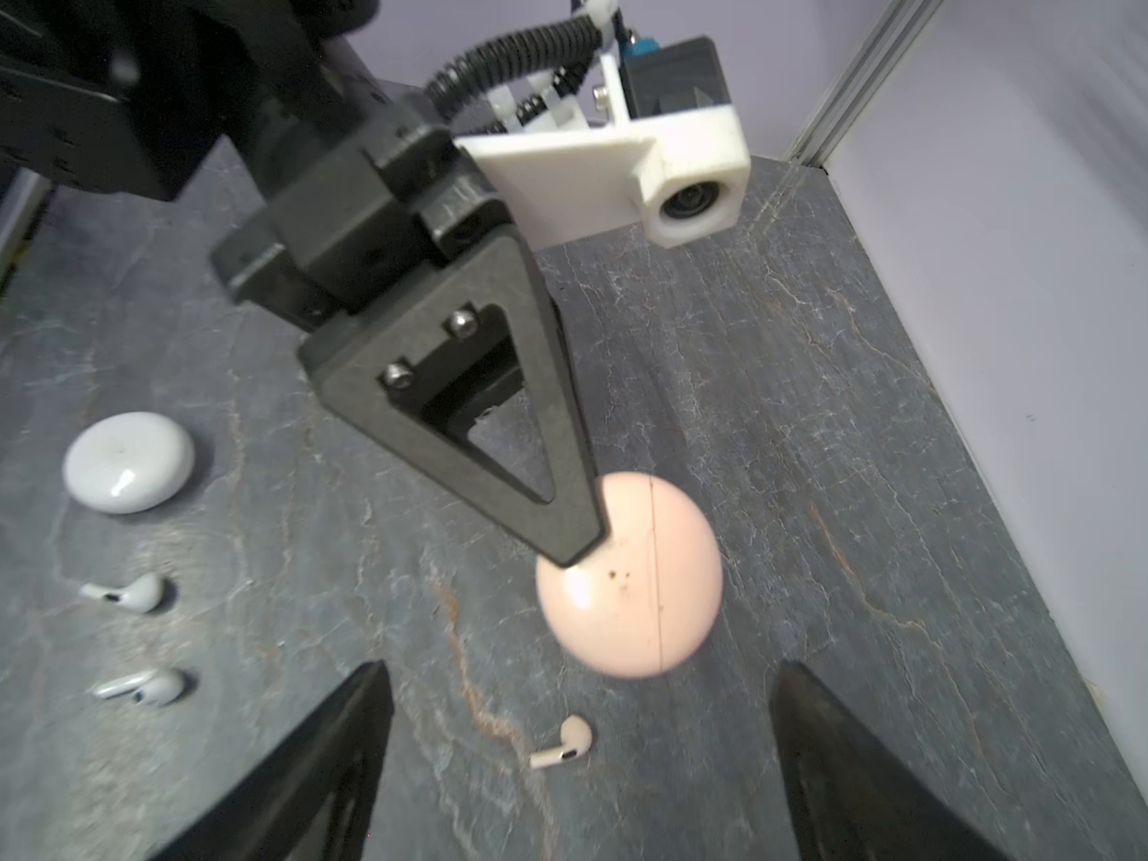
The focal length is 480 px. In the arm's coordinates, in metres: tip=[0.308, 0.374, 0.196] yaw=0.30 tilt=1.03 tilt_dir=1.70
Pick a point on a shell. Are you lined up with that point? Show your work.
Shell: at (654, 567)
Spot straight below the gripper: (478, 715)
Offset right in the picture ≈ 0.024 m
Offset up in the picture ≈ 0.028 m
Picture right, in the arm's axes = (cos(yaw), sin(yaw)) = (cos(0.30), sin(0.30)) = (0.955, 0.296)
Picture up, in the arm's axes = (-sin(yaw), cos(yaw)) = (-0.296, 0.955)
Move = offset right * picture right + offset up * picture up = 0.024 * (0.955, 0.296) + 0.028 * (-0.296, 0.955) = (0.015, 0.034) m
Goal = tip + move = (0.308, 0.374) + (0.015, 0.034) = (0.323, 0.408) m
Length of the move = sqrt(0.015^2 + 0.034^2) = 0.037 m
Lined up (within 0.02 m)? 0.037 >= 0.02, so no
